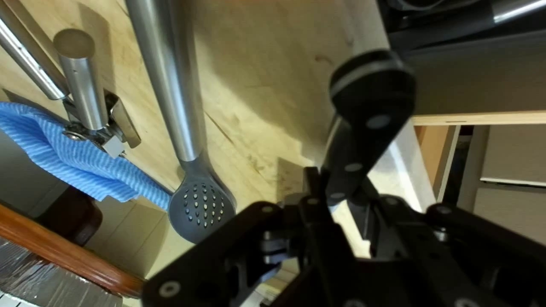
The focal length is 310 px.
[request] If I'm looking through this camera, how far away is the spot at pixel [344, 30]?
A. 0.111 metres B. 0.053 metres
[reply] A
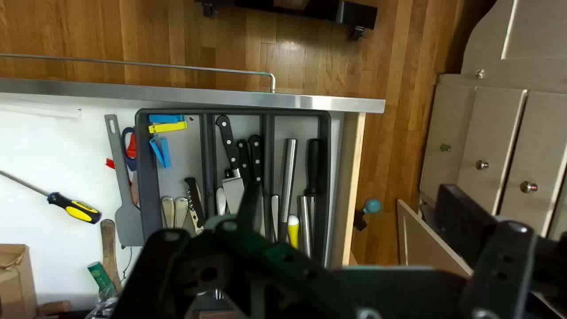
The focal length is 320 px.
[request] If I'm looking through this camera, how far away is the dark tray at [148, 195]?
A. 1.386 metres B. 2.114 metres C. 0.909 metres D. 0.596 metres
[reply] D
